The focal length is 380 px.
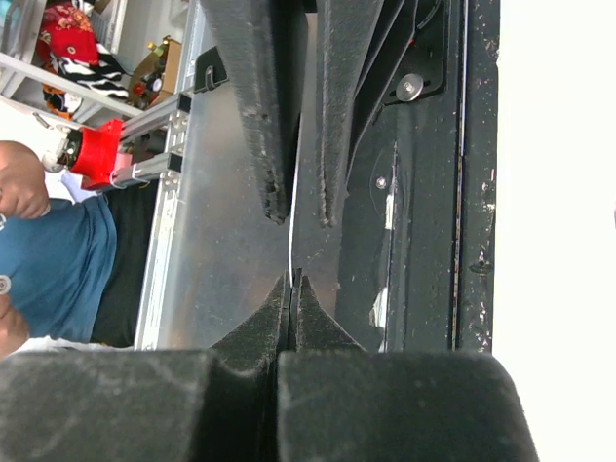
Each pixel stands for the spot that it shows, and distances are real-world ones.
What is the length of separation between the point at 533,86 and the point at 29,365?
37.7 centimetres

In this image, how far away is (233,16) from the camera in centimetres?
8.7

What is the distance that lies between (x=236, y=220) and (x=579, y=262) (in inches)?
16.70

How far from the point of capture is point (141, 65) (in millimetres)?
2098

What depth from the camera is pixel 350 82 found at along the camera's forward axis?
0.301 ft

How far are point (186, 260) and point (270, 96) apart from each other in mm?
590

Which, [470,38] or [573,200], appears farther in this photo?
[470,38]

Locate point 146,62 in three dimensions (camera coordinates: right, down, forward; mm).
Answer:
(-879, -915, 2076)

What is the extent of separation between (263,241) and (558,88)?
0.359 metres

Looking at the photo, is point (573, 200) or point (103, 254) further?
point (103, 254)

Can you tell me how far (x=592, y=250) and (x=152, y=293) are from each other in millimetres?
658

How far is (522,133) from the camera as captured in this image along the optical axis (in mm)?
315

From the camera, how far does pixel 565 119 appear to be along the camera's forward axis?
0.294 m

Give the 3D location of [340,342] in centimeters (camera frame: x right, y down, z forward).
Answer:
(0.7, 2.4, 8.3)

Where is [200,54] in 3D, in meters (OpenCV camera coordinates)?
(-0.206, -0.337, 0.728)

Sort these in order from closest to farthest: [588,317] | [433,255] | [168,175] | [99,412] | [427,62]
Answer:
[99,412] → [588,317] → [433,255] → [427,62] → [168,175]

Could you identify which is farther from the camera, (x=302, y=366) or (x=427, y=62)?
(x=427, y=62)

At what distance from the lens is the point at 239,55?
92mm

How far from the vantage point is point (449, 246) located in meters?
0.343

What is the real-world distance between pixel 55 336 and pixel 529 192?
0.979m

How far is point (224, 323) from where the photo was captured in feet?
1.786

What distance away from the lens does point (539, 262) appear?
0.289 metres

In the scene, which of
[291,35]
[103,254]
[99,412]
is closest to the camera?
[99,412]
